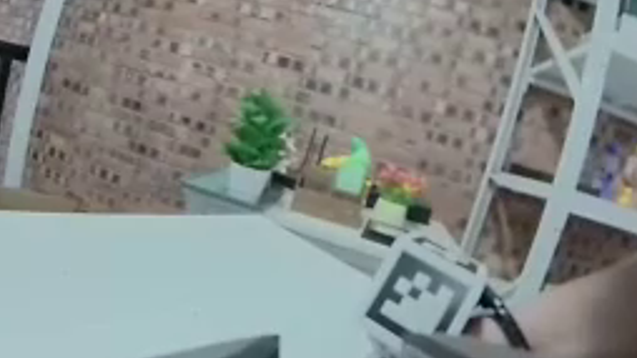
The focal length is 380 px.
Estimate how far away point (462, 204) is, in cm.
145.8
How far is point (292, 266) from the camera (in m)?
0.646
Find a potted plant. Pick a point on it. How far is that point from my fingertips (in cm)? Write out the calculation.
Where the fingertips would meet: at (353, 322), depth: about 11.0 cm
Potted plant: at (257, 141), depth: about 89.7 cm
Forward = object depth - fingertip depth = 89.7 - 11.0 = 78.7 cm
Right of the fingertips: about -17.7 cm
Down from the fingertips: about -7.3 cm
Total distance = sqrt(forward^2 + right^2 + down^2) = sqrt(78.7^2 + (-17.7)^2 + (-7.3)^2) = 81.0 cm
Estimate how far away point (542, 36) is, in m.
1.376
